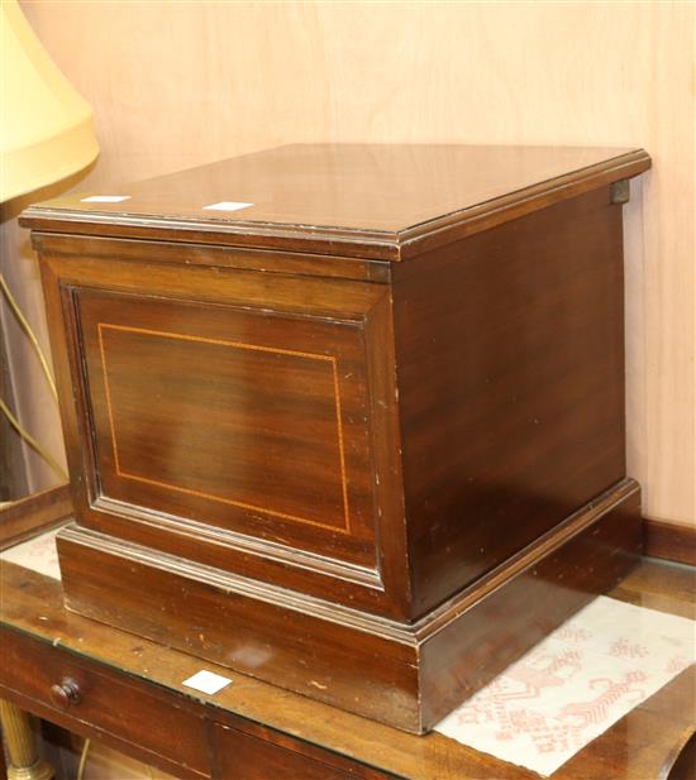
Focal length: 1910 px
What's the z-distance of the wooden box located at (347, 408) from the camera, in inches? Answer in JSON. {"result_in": 66.4}
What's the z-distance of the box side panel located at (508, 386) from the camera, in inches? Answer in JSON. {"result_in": 70.1}
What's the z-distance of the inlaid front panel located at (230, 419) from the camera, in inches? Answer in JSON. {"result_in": 70.3}
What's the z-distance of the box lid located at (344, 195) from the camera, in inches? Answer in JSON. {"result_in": 70.0}
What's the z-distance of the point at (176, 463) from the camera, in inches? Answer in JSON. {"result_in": 73.0}
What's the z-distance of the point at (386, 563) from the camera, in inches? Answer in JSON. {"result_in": 66.9}
